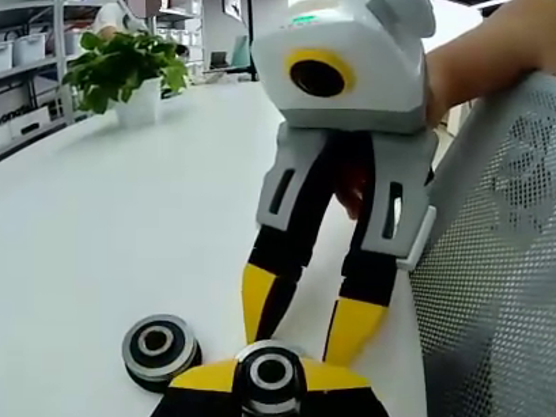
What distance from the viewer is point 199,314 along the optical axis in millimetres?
170

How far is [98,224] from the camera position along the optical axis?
26.7cm

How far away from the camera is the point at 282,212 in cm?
15.3

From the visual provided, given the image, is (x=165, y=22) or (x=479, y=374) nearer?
(x=479, y=374)

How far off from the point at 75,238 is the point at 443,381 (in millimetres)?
342

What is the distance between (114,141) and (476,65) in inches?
26.99

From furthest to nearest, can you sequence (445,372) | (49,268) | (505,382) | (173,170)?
(173,170), (49,268), (445,372), (505,382)

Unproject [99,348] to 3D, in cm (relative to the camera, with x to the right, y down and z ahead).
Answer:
(-11.3, 8.5, 13.9)

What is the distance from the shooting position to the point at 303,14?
95 mm

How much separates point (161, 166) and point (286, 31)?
14.31 inches

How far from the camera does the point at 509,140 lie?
16.6cm

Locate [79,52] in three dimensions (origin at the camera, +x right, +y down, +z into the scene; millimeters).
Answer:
(-1720, -1411, 1791)

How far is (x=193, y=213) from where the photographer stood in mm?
283

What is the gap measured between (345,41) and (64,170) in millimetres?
568

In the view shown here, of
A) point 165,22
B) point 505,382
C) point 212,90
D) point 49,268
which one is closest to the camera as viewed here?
point 505,382

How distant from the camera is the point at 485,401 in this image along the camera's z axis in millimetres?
95

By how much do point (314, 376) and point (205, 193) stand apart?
26.3cm

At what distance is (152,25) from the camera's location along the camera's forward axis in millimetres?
2692

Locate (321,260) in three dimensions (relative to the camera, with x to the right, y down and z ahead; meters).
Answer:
(0.034, 0.040, 0.218)

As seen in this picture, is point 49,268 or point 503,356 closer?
point 503,356

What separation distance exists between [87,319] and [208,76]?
79.43 inches

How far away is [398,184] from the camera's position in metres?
0.126
